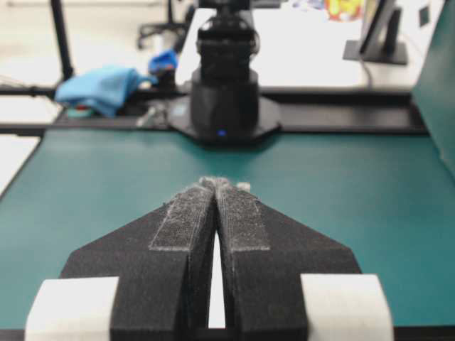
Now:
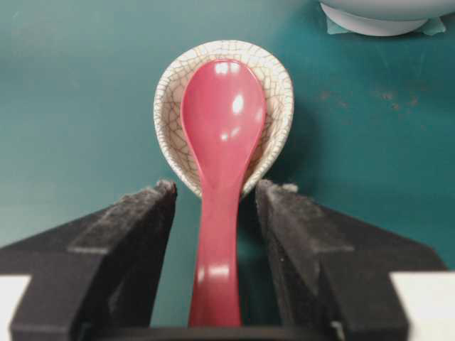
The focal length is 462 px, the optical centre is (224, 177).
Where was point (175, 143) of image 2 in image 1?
out of view
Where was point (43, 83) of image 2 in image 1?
out of view
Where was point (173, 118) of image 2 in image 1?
out of view
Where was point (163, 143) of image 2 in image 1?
out of view
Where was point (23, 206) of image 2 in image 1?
out of view
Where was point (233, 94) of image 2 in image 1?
out of view
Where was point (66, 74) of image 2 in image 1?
out of view
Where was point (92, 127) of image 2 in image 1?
out of view
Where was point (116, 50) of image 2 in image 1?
out of view
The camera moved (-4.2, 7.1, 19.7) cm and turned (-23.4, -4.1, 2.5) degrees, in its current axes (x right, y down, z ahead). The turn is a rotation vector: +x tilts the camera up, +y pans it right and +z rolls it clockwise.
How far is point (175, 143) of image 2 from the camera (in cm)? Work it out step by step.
In image 1: out of view, so can't triangulate
Depth ≈ 20.7 cm
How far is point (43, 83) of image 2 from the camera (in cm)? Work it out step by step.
In image 1: out of view, so can't triangulate
Depth ≈ 25.9 cm
